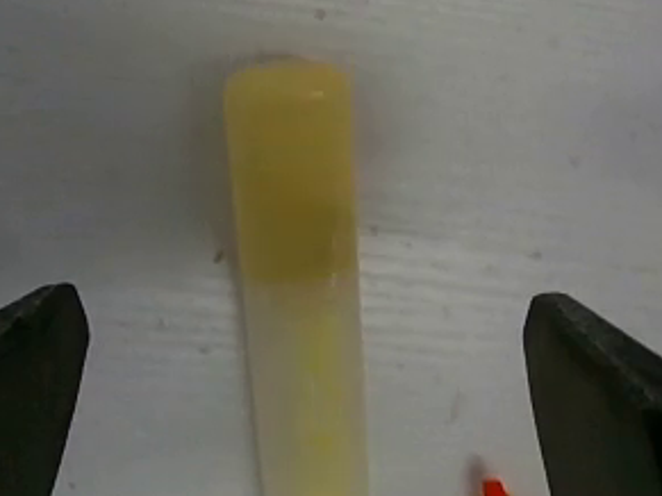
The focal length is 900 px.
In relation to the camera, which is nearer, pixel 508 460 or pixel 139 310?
pixel 139 310

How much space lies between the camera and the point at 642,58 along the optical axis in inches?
7.40

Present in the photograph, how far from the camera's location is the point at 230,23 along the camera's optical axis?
0.167 metres

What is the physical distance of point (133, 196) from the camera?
0.175 m

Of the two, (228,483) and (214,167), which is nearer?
(214,167)

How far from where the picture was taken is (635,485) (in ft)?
0.313

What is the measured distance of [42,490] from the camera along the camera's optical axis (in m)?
0.134

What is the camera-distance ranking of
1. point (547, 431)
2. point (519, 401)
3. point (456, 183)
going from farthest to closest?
point (519, 401)
point (456, 183)
point (547, 431)

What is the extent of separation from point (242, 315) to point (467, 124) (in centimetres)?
6.2

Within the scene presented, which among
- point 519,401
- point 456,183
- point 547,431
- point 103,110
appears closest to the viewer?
point 547,431

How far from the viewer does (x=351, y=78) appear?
0.576 ft

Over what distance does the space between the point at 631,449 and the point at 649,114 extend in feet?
0.378

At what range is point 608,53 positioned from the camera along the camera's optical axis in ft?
0.610

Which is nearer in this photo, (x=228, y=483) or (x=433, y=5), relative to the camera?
(x=433, y=5)

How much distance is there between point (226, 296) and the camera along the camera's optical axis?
7.34 inches

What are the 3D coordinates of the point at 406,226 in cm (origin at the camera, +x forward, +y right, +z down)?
(19.0, 1.6, -0.5)

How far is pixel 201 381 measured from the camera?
0.192m

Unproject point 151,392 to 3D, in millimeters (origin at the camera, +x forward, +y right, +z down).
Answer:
(191, -38, 30)

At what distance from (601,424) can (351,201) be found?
0.250ft

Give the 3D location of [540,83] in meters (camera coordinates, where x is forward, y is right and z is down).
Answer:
(0.185, 0.044, -0.035)

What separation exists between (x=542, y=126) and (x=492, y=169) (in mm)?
14

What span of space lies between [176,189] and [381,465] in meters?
0.082

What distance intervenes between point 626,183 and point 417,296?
0.174 feet
